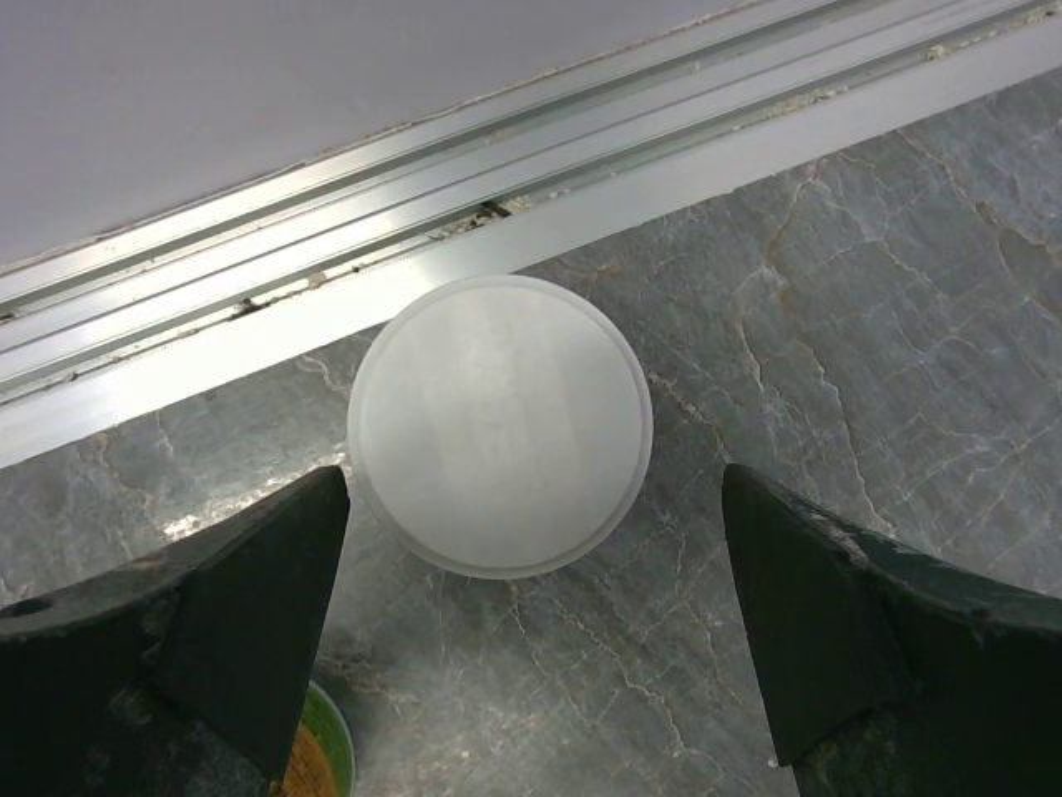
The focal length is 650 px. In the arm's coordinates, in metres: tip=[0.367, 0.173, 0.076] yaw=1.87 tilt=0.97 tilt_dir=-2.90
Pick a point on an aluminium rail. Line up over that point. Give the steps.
Aluminium rail: at (500, 185)
Spot straight below the gripper: (530, 480)
Offset right in the picture ≈ -0.005 m
Offset up in the picture ≈ 0.105 m
Picture right, in the arm's axes = (cos(yaw), sin(yaw)) = (cos(1.87), sin(1.87)) = (-0.295, 0.956)
Picture up, in the arm's axes = (-sin(yaw), cos(yaw)) = (-0.956, -0.295)
Move = offset right × picture right + offset up × picture up = -0.005 × (-0.295, 0.956) + 0.105 × (-0.956, -0.295) = (-0.099, -0.036) m
New position = tip + move = (0.367, 0.173) + (-0.099, -0.036) = (0.268, 0.137) m
Length of the move = √((-0.099)² + (-0.036)²) = 0.105 m
Lined up before moving (within 0.02 m)? 0.105 ≥ 0.02, so no
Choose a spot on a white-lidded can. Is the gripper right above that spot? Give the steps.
White-lidded can: at (483, 382)
Spot straight below the gripper: (530, 480)
Offset right in the picture ≈ -0.010 m
Offset up in the picture ≈ 0.021 m
Picture right, in the arm's axes = (cos(yaw), sin(yaw)) = (cos(1.87), sin(1.87)) = (-0.295, 0.956)
Picture up, in the arm's axes = (-sin(yaw), cos(yaw)) = (-0.956, -0.295)
Move = offset right × picture right + offset up × picture up = -0.010 × (-0.295, 0.956) + 0.021 × (-0.956, -0.295) = (-0.017, -0.016) m
New position = tip + move = (0.367, 0.173) + (-0.017, -0.016) = (0.350, 0.157) m
Length of the move = √((-0.017)² + (-0.016)²) = 0.023 m
Lined up (within 0.02 m)? 0.023 ≥ 0.02, so no
